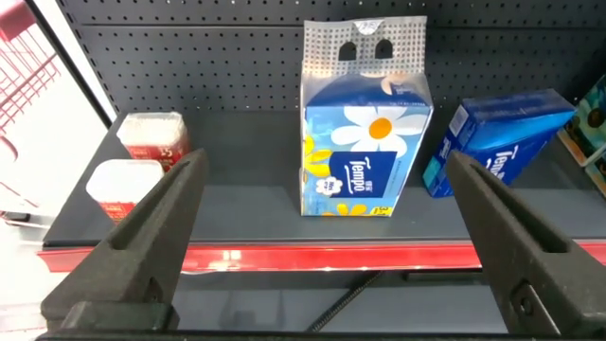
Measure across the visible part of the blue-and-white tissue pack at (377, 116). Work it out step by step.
Actual span: about 13.8 cm
Edges: (301, 116), (429, 117)
Apparent span = sqrt((429 - 301)^2 + (117 - 116)^2) = 128 px
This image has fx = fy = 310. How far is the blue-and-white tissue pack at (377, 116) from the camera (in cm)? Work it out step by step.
Depth = focal length * actual span / apparent span = 310 * 13.8 / 128 = 33.4 cm
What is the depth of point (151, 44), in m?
0.523
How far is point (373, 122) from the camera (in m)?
0.337
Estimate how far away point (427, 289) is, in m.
0.781
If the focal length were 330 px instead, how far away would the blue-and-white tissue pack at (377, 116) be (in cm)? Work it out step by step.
Depth = focal length * actual span / apparent span = 330 * 13.8 / 128 = 35.6 cm
